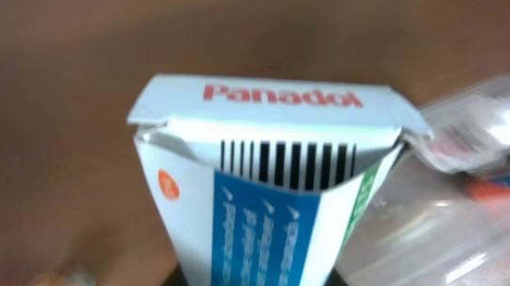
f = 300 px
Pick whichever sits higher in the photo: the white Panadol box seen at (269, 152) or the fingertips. the white Panadol box seen at (269, 152)
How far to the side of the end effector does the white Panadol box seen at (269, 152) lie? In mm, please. 3 to the right
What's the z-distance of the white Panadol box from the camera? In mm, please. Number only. 62
